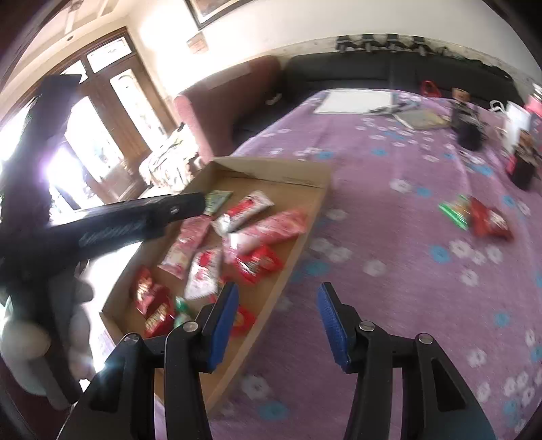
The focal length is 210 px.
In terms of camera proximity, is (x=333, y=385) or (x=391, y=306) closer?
(x=333, y=385)

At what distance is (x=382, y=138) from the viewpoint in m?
0.309

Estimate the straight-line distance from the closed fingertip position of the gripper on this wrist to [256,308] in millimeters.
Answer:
68

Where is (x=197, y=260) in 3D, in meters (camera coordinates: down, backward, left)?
(0.032, -0.226, 0.090)

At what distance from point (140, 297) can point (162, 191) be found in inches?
92.10

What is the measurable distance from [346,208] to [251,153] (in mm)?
229

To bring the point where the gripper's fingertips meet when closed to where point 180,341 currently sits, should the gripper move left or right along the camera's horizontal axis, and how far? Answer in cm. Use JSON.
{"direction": "left", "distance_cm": 3.7}

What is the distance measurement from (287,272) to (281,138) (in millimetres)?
311

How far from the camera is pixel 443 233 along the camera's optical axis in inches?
6.77

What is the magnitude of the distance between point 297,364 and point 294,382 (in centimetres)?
1.7

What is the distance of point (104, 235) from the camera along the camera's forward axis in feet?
0.205

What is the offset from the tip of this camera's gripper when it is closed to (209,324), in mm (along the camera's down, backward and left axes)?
(2, 50, 29)

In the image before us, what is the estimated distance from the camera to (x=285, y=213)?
235 millimetres

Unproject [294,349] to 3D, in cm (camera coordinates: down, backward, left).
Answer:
(9.8, -15.6, -1.6)

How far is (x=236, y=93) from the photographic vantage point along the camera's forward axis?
1.189m

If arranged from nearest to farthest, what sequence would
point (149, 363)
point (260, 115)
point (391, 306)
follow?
point (149, 363)
point (391, 306)
point (260, 115)

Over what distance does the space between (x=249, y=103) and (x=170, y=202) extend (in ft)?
4.958

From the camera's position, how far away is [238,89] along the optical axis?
1183 millimetres

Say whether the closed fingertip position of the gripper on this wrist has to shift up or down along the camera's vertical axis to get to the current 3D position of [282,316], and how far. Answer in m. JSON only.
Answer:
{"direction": "down", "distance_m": 0.039}

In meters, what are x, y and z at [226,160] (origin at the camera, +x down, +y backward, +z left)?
(-0.115, -0.312, 0.080)

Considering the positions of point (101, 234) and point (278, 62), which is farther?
point (278, 62)

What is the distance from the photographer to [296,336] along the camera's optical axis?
16.2 cm

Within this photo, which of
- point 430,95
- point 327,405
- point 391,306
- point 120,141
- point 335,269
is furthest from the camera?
point 120,141

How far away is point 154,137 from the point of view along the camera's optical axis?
2.521 meters

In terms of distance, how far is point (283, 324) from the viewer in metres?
0.173

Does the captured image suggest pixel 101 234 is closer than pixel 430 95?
Yes

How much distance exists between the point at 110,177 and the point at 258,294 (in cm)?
307.5
